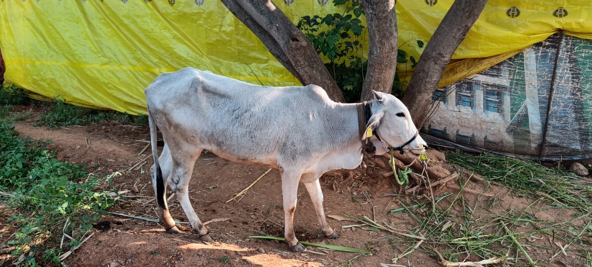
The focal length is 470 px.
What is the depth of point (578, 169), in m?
5.328
